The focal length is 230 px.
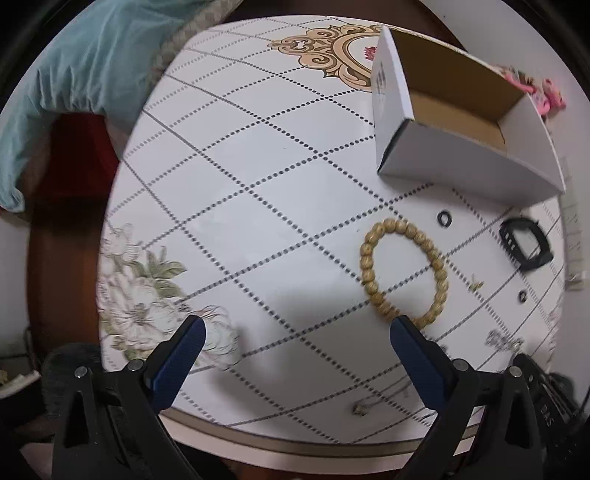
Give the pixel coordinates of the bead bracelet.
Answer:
(403,271)

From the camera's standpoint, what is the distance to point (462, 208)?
15.2 centimetres

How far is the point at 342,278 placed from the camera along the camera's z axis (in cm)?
15.3

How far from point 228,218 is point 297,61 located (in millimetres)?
188

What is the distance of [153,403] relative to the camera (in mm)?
53

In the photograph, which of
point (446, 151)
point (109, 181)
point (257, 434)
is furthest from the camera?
point (109, 181)

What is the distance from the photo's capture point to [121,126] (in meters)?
0.196

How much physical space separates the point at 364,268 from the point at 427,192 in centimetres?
8.3

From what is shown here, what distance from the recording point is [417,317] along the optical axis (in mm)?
145

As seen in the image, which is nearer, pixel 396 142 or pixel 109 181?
pixel 396 142

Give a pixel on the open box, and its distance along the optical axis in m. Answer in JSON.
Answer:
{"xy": [457, 106], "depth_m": 0.161}

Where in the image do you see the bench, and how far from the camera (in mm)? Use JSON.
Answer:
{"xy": [258, 192], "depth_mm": 165}

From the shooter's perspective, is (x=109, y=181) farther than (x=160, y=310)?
Yes

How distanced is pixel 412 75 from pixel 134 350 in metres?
0.373

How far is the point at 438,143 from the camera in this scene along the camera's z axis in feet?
0.337

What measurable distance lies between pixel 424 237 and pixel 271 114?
16.3 cm

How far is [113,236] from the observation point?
6.74 inches

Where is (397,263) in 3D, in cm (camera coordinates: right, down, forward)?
(7.3, 0.9, 15.1)

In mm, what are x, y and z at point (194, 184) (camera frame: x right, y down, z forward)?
(-84, -55, 170)

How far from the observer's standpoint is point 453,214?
152mm
